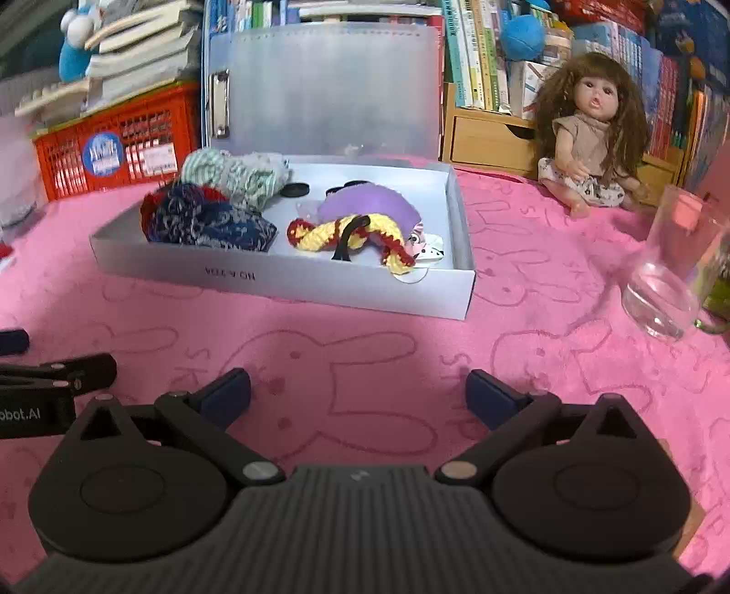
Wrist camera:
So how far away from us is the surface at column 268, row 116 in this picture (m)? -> Somewhere near 0.410 metres.
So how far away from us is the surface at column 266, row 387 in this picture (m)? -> Looks like 0.156 metres.
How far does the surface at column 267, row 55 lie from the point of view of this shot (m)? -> Depth: 0.365 metres.
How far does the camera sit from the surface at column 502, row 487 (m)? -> 0.049 metres or so.
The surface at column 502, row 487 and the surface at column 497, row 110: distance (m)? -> 0.567 metres or so.
